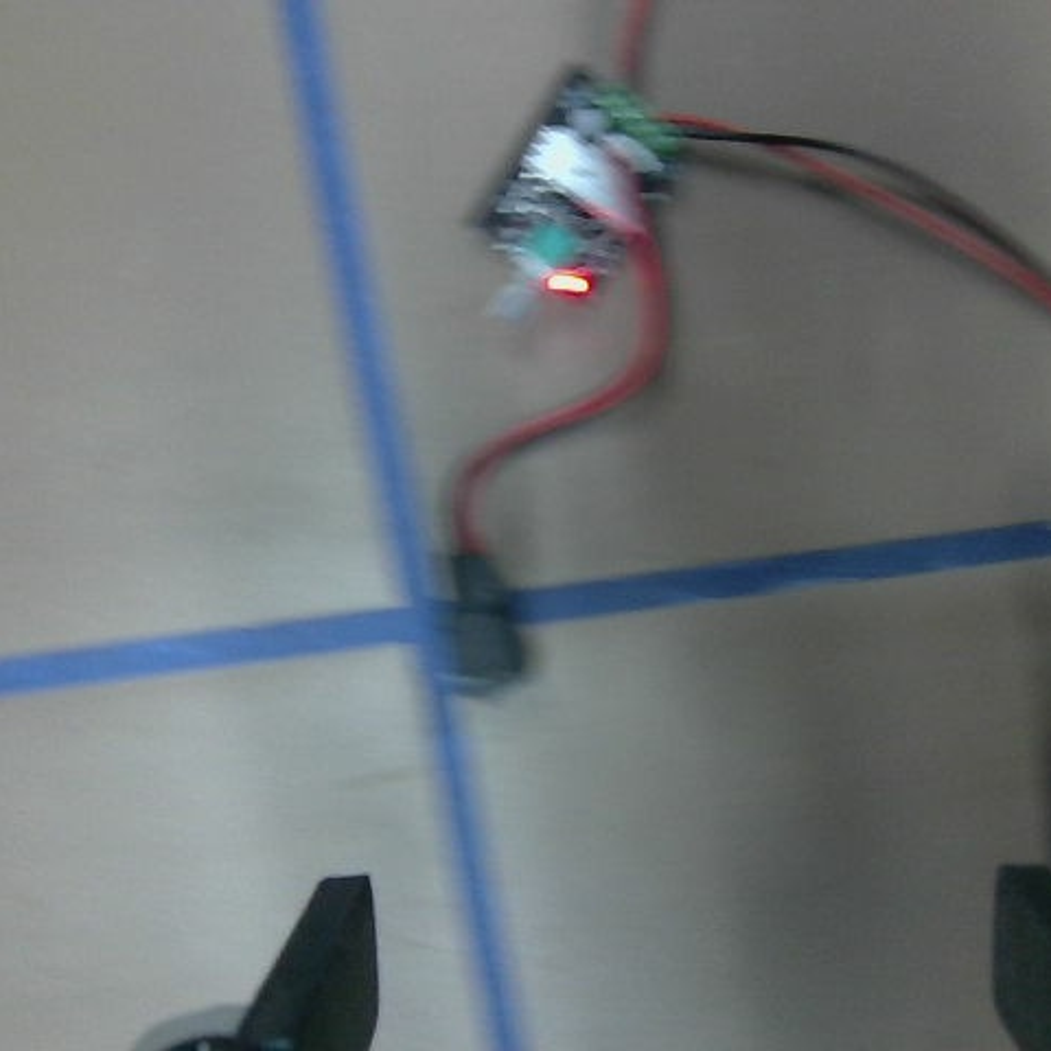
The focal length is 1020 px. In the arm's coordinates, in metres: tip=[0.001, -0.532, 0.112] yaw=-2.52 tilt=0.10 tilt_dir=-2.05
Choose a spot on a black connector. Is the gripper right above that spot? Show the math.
Black connector: pixel (487, 644)
Going straight down, the gripper lands at: (607, 710)
Gap right in the picture ~ -0.033 m
Gap up in the picture ~ 0.020 m
Picture right, in the arm's axes = (cos(yaw), sin(yaw)) = (cos(-2.52), sin(-2.52)) = (-0.813, -0.582)
Picture up, in the arm's axes = (-sin(yaw), cos(yaw)) = (0.582, -0.813)
Move = gap right * picture right + gap up * picture up = -0.033 * (-0.813, -0.582) + 0.020 * (0.582, -0.813) = (0.038, 0.003) m
Goal = tip + move = (0.001, -0.532) + (0.038, 0.003) = (0.039, -0.529) m
Distance to move = sqrt(0.038**2 + 0.003**2) = 0.038 m
Lined up (within 0.02 m)? 0.038 >= 0.02, so no
